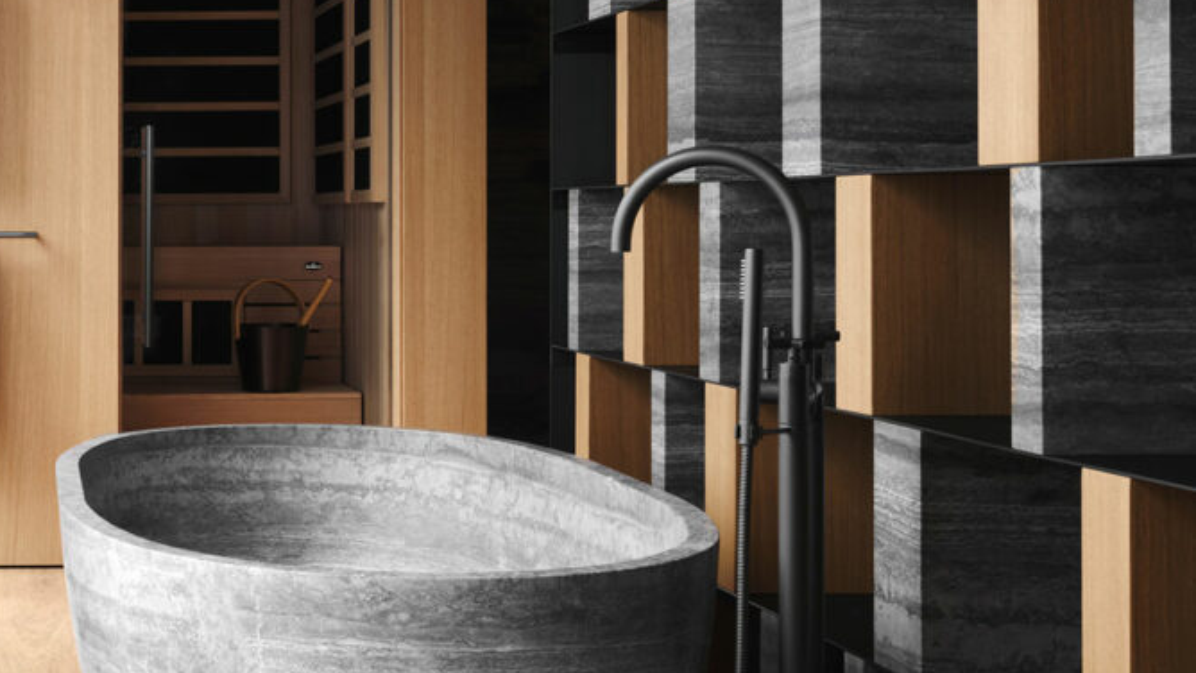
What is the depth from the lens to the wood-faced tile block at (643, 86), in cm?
345.7
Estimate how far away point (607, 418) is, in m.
3.672
